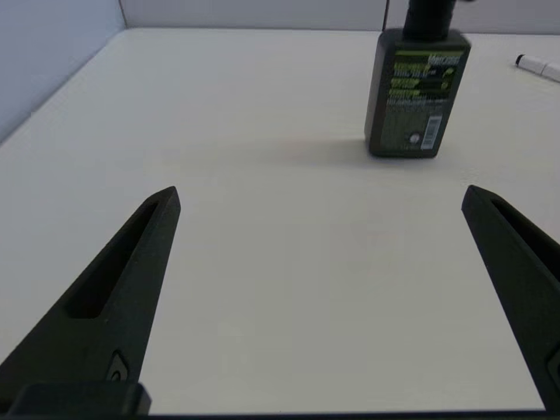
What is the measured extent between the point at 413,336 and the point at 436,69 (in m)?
0.195

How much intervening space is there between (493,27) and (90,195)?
0.611 metres

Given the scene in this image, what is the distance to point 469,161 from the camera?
1.076 ft

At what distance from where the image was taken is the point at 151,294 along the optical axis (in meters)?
0.098

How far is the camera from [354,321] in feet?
0.710

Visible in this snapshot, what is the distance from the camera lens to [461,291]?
22.9 centimetres

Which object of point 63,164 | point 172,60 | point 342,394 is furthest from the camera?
point 172,60

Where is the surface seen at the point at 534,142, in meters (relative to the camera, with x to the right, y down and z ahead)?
(0.245, -0.065, 0.349)

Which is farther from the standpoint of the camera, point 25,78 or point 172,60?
point 172,60

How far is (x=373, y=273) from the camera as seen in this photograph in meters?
0.242

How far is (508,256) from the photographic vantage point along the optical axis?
93mm

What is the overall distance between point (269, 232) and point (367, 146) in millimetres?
135

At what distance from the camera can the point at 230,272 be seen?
0.246m

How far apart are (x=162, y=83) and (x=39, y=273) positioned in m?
0.281

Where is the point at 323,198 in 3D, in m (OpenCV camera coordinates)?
(0.035, -0.009, 0.298)

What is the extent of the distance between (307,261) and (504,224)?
0.165 metres

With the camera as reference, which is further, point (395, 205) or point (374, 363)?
point (395, 205)

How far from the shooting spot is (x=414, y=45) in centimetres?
26.7

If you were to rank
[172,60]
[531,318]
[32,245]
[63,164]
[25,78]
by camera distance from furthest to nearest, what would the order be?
[172,60]
[25,78]
[63,164]
[32,245]
[531,318]

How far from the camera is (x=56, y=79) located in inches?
18.10

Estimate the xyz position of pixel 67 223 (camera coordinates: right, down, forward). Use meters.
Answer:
(-0.159, 0.010, 0.287)

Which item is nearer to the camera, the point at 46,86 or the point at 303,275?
the point at 303,275

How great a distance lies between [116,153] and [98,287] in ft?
0.975
